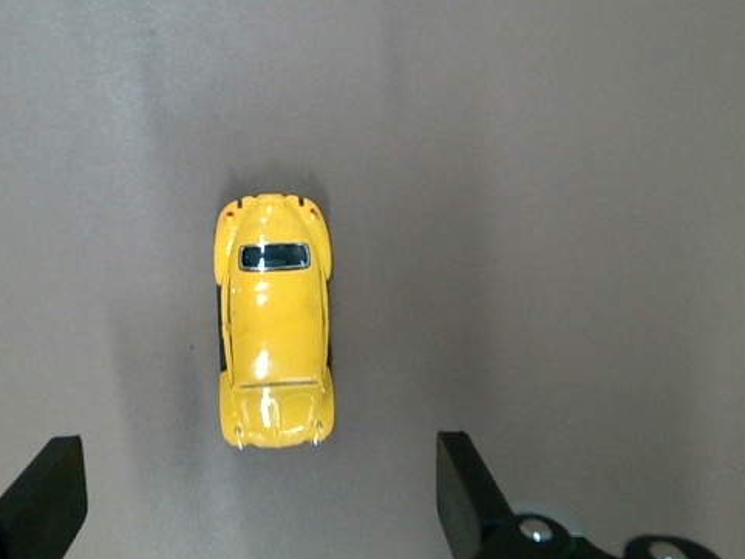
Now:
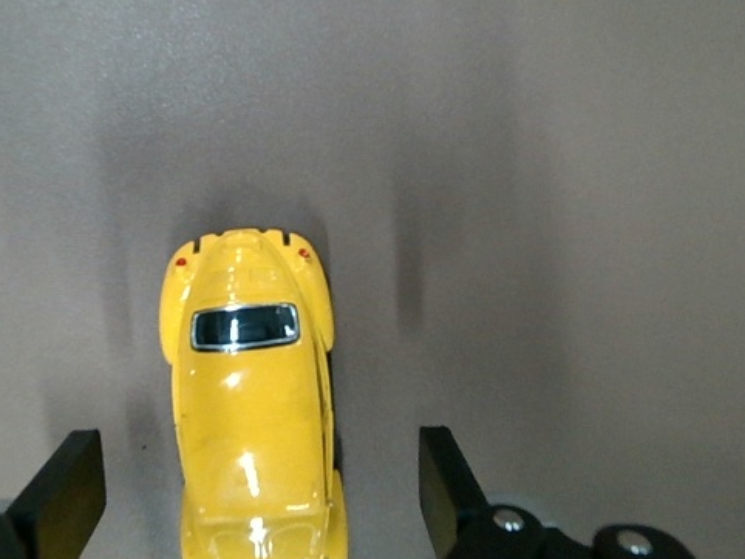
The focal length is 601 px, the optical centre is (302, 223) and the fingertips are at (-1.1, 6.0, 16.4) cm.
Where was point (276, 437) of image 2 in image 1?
[292, 328]
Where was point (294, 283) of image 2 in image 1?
[306, 230]
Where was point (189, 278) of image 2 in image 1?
[235, 225]
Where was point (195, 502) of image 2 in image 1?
[233, 375]
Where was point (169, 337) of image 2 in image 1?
[221, 262]
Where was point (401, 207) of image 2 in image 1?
[381, 183]
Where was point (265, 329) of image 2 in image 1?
[286, 259]
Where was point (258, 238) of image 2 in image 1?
[282, 200]
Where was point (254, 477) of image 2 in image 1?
[274, 358]
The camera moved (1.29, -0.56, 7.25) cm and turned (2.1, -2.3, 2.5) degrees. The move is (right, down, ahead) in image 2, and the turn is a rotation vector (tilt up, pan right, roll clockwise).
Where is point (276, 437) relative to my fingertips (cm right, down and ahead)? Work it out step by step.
In image 1: (292, 328)
Lens distortion: small
Without the rotation = (292, 328) rotated by (-2.1, 2.3, -2.5) degrees = (321, 351)
Parallax in y = 351 - 437 = -86 px
Pixels from centre = 351 - 223 = 128 px
Depth = (focal length * move down - pixels from centre * move ahead) / parallax = (601 * (-0.56) - 128 * 7.25) / (-86) = (-336.56 - 928) / (-86) = -1264.56 / (-86) = 14.7 cm
Right of the camera = (x - centre x) * depth / focal length = (276 - 302) * 14.7 / 601 = -0.6 cm
Down from the camera = (y - centre y) * depth / focal length = (437 - 223) * 14.7 / 601 = 5.2 cm
From the fingertips = (right, down, depth) - fingertips = (-0.6, 5.2, 14.7) - (-1.1, 6.0, 16.4) = (0.5, -0.8, -1.7) cm
Between the fingers? yes
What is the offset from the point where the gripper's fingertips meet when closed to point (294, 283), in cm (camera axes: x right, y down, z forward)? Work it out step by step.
In image 1: (306, 230)
Lens distortion: small
Without the rotation = (306, 230) rotated by (-2.1, 2.3, -2.5) degrees = (331, 251)
Parallax in x = 331 - 294 = 37 px
Pixels from centre = 331 - 302 = 29 px
Depth = (focal length * move right - pixels from centre * move ahead) / parallax = (601 * 1.29 - 29 * 7.25) / 37 = (775.29 - 210.25) / 37 = 565.04 / 37 = 15.3 cm
Right of the camera = (x - centre x) * depth / focal length = (294 - 302) * 15.3 / 601 = -0.2 cm
Down from the camera = (y - centre y) * depth / focal length = (283 - 223) * 15.3 / 601 = 1.5 cm
From the fingertips = (right, down, depth) - fingertips = (-0.2, 1.5, 15.3) - (-1.1, 6.0, 16.4) = (0.9, -4.5, -1.1) cm
Between the fingers? no
